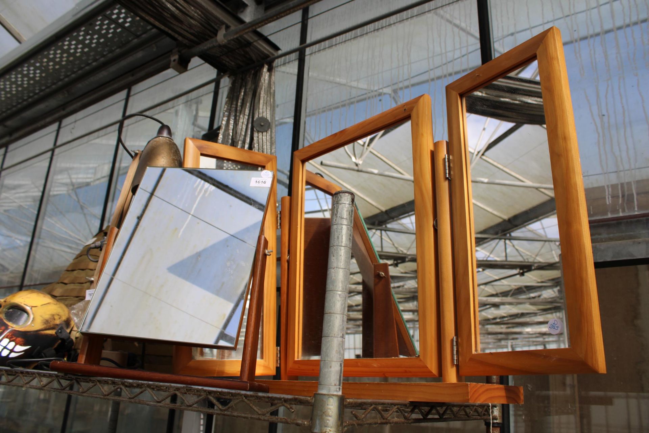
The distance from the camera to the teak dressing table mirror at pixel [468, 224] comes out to 1.114 metres.
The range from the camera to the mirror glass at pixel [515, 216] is 1.132 metres.
